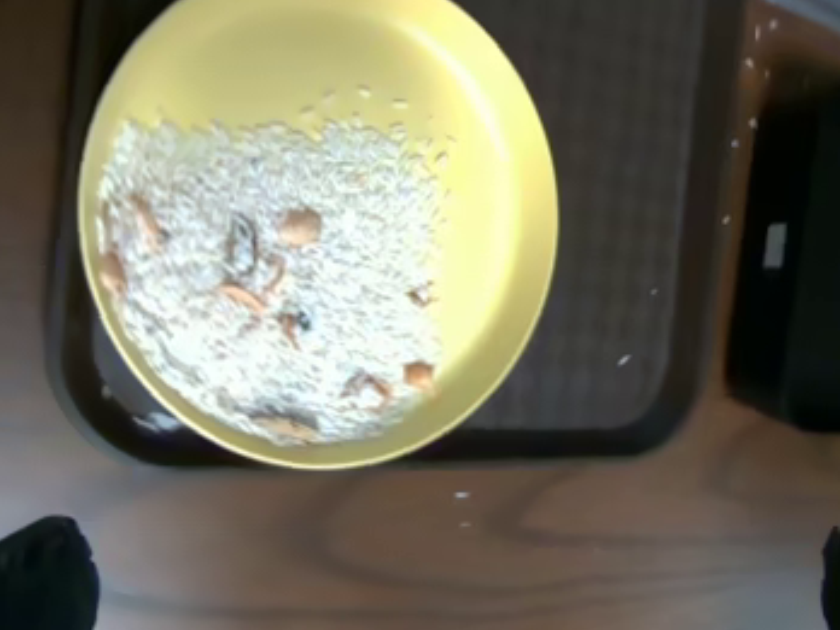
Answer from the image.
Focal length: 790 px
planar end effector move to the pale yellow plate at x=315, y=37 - Left: 2.0 inches and up: 1.1 inches
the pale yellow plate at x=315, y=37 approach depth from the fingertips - 9.1 inches
